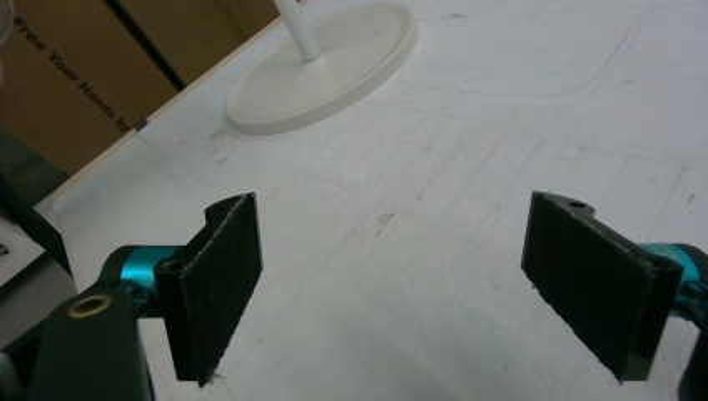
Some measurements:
Question: Which is more close to camera, point (386, 102) or point (353, 37)? Reply in plain English.
Answer: Measured from the camera, the closer of point (386, 102) and point (353, 37) is point (386, 102).

Question: From where this photo was taken, how far away is point (181, 177)? Reply in plain English.
Answer: Relative to the camera, point (181, 177) sits at a depth of 0.33 meters.

Question: How far into the scene is point (476, 184), counting from the camera? Reply in plain English.
Answer: The range from the camera to point (476, 184) is 0.19 meters.

Question: Depth to point (89, 97), please. Reply in plain English.
Answer: The camera sees point (89, 97) at a depth of 1.55 meters.

Question: I'd like to know the distance between point (89, 97) and point (142, 176). Reply in plain English.
Answer: Point (89, 97) and point (142, 176) sit about 1.56 meters from each other.

Question: How far off is point (181, 177) from point (353, 37)? Reply in plain English.
Answer: Measured point to point, point (353, 37) and point (181, 177) are 0.22 meters apart.

